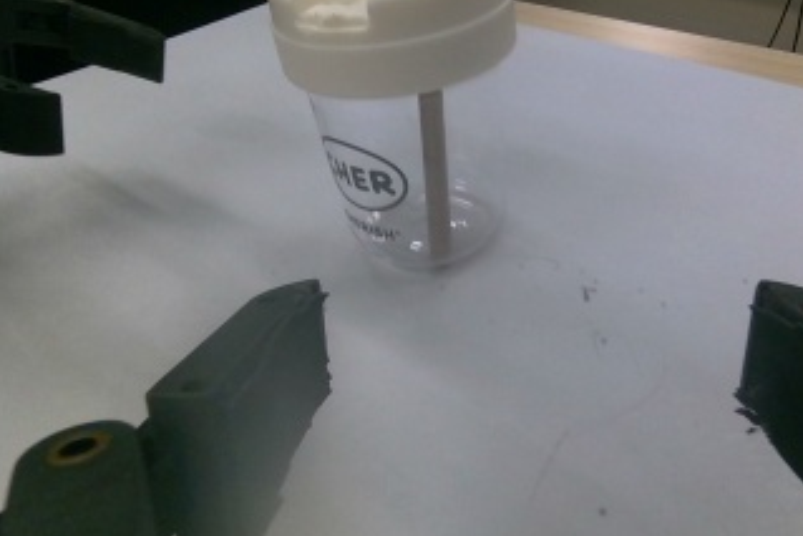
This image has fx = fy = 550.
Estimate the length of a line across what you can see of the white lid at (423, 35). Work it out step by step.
Physical size ~ 7.6 cm
Opposite edges: (275, 35), (514, 35)
Apparent size = 514 - 275 = 239 px
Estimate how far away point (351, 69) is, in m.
0.161
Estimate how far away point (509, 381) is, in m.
0.192
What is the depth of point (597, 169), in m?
0.283
